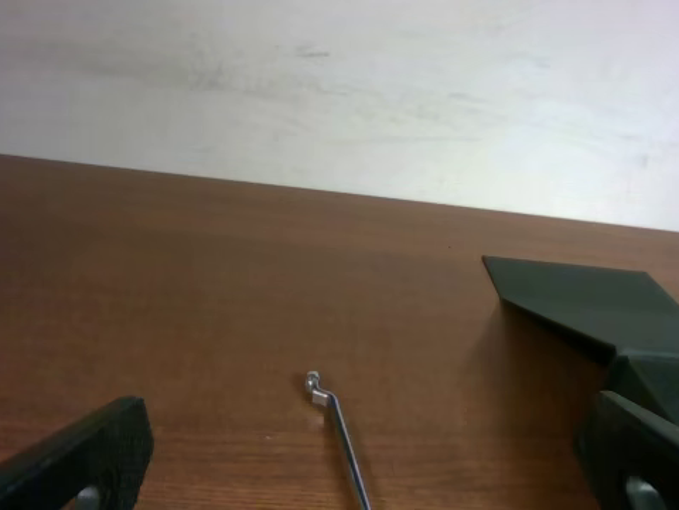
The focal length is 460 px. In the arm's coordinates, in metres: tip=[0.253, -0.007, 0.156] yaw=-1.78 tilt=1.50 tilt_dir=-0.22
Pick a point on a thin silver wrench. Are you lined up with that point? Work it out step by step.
Thin silver wrench: pixel (323, 397)
Going straight down, the gripper lands: below the image
Error right in the image ≈ -0.008 m
Error up in the image ≈ 0.152 m
Image right, in the arm's axes = (cos(yaw), sin(yaw)) = (cos(-1.78), sin(-1.78)) = (-0.208, -0.978)
Image up, in the arm's axes = (-sin(yaw), cos(yaw)) = (0.978, -0.208)
Move = error right × image right + error up × image up = -0.008 × (-0.208, -0.978) + 0.152 × (0.978, -0.208) = (0.150, -0.024) m
New position = tip + move = (0.253, -0.007) + (0.150, -0.024) = (0.403, -0.031) m
Distance to move = √(0.150² + (-0.024)²) = 0.152 m
Lined up (within 0.02 m)? 0.152 ≥ 0.02, so no
